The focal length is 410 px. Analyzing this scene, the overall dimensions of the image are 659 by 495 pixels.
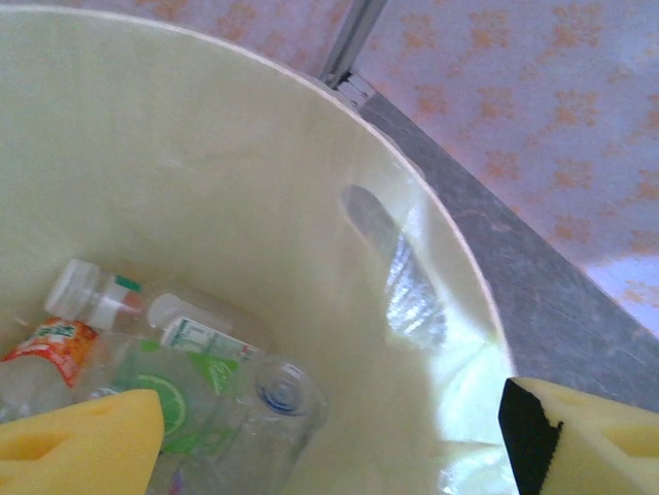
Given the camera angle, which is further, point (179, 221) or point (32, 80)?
point (179, 221)

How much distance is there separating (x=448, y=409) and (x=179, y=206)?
0.618ft

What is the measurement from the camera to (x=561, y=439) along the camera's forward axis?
6.9 cm

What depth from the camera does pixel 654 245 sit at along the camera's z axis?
1.779ft

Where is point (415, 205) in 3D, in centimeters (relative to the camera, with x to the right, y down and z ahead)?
(3.9, -1.8, 17.3)

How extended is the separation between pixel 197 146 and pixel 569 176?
0.530 meters

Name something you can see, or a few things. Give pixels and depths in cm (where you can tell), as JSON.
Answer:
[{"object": "bin", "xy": [206, 186], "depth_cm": 23.3}, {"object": "clear bottle", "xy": [273, 407]}]

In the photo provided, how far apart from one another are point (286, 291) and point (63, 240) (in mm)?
146

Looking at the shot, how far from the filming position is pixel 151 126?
19.3 cm

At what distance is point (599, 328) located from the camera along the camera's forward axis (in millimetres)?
594

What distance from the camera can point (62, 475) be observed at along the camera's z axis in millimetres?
62

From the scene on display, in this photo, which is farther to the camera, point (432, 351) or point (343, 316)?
point (343, 316)

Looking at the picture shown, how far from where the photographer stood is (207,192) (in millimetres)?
238

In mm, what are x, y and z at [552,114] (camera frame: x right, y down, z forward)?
(291, -170, 512)

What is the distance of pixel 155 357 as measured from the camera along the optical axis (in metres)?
0.286

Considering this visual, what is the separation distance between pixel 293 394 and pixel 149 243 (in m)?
0.154

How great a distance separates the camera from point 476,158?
0.615 metres

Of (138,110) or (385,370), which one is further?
(385,370)
